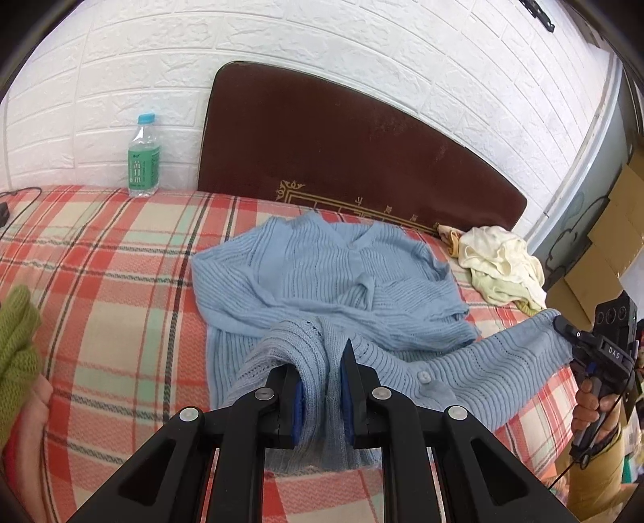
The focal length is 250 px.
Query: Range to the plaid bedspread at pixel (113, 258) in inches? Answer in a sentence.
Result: From the viewpoint of this photo, the plaid bedspread at pixel (113, 258) is 9.6 inches away.
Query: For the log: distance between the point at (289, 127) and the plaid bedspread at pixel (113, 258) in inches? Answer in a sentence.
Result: The distance separating the point at (289, 127) and the plaid bedspread at pixel (113, 258) is roughly 13.5 inches.
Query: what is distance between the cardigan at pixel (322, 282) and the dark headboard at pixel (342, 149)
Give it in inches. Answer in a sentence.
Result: The 3D distance between the cardigan at pixel (322, 282) and the dark headboard at pixel (342, 149) comes to 10.1 inches.
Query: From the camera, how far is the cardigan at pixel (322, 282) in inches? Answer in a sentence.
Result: Relative to the camera, the cardigan at pixel (322, 282) sits at a depth of 12.8 inches.
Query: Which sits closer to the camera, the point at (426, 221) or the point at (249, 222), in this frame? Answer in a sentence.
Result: Of the point at (426, 221) and the point at (249, 222), the one in front from the camera's view is the point at (249, 222).
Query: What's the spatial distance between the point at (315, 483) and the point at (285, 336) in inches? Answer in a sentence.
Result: The actual distance between the point at (315, 483) and the point at (285, 336) is close to 6.4 inches.
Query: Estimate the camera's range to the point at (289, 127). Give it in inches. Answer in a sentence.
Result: Along the camera's viewing axis, the point at (289, 127) is 14.3 inches out.
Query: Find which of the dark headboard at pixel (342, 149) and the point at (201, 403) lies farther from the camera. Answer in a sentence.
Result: Depth comparison of the dark headboard at pixel (342, 149) and the point at (201, 403): the farther is the dark headboard at pixel (342, 149).
